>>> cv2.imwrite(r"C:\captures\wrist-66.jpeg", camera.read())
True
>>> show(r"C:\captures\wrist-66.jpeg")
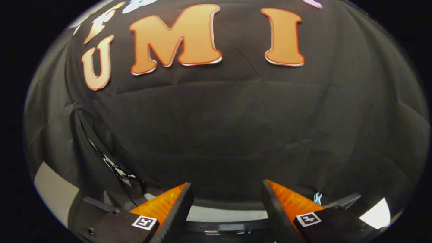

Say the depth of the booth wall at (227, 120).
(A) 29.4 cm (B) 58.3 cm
(B)
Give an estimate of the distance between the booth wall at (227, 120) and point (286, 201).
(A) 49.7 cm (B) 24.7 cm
(A)
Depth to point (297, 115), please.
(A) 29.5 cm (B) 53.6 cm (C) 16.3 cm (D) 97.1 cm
(B)
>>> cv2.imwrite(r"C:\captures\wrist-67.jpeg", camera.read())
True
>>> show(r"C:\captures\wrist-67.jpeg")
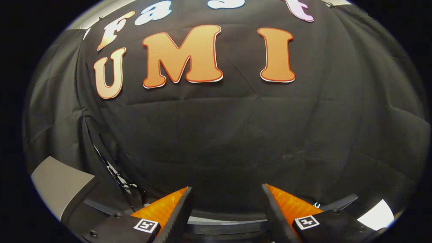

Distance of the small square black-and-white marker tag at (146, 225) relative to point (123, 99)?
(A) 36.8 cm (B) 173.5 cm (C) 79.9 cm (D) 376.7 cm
(C)
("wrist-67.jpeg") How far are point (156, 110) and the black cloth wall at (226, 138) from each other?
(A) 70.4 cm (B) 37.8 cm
(B)
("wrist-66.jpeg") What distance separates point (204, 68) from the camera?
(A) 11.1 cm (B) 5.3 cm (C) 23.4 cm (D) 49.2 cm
(D)
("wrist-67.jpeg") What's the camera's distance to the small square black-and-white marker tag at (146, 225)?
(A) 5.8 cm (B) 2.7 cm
(A)
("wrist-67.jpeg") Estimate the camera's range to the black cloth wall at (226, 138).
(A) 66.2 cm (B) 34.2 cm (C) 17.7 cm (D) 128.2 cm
(A)
